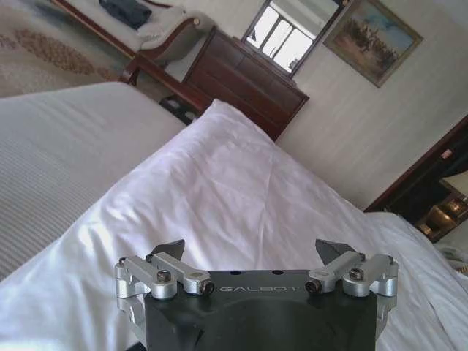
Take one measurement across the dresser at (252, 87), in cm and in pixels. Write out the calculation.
True size: about 112.6 cm
Endpoints: (199, 54), (295, 114)
Size in the image = sqrt((295 - 199)^2 + (114 - 54)^2) = 113 px
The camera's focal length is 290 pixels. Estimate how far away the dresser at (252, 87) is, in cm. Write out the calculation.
Depth = focal length * true size / size in the image = 290 * 112.6 / 113 = 289.0 cm
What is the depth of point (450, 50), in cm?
295.0
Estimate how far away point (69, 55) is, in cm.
236.9
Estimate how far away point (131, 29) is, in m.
2.675
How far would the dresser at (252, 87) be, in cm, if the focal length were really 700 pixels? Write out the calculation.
Depth = focal length * true size / size in the image = 700 * 112.6 / 113 = 697.5 cm
